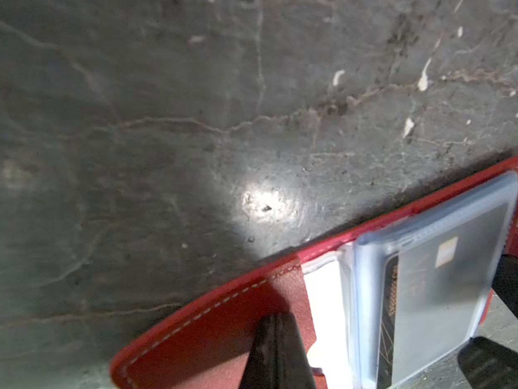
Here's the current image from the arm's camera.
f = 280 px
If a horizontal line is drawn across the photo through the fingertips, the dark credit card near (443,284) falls above it.
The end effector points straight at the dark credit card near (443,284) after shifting 7 cm right and 0 cm up.
